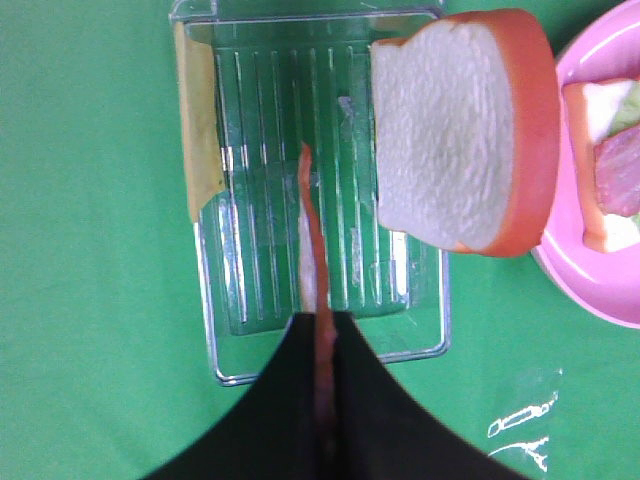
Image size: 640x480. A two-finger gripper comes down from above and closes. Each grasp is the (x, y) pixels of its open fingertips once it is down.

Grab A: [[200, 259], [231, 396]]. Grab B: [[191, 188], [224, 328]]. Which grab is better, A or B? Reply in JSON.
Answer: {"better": "A", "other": "finger_hits_object"}

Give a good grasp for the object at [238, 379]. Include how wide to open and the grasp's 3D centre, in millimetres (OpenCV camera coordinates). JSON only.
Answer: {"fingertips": [[184, 309], [230, 292]], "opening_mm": 28, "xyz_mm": [-65, 49, 291]}

